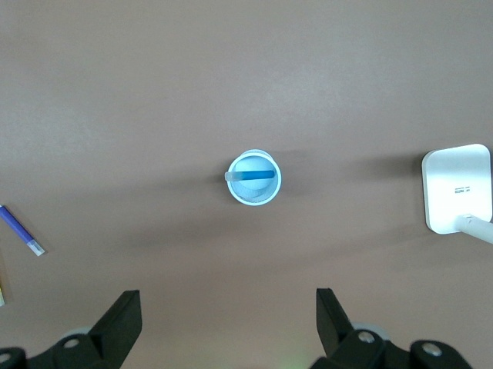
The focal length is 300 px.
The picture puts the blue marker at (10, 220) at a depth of twenty-four inches.
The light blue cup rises four inches from the tabletop.
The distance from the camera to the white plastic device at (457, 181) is twenty-two inches.
